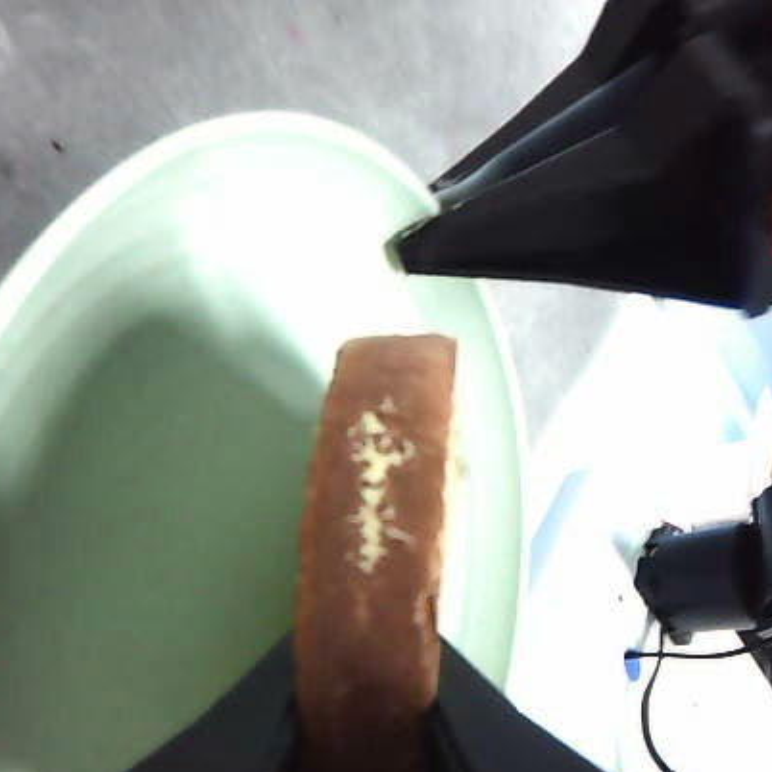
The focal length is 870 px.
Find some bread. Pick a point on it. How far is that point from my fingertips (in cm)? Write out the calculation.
Where the fingertips would meet: pixel (369, 671), depth ≈ 12.3 cm
Bread: pixel (375, 498), depth ≈ 9.5 cm
Forward = object depth - fingertip depth = 9.5 - 12.3 = -2.8 cm
Right of the fingertips ≈ 0.0 cm
Down from the fingertips ≈ -2.6 cm
Distance = √(forward² + right² + down²) = √((-2.8)² + 0.0² + (-2.6)²) = 3.8 cm
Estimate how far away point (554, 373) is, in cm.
52.2
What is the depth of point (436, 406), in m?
0.100
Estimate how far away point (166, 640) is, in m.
0.211
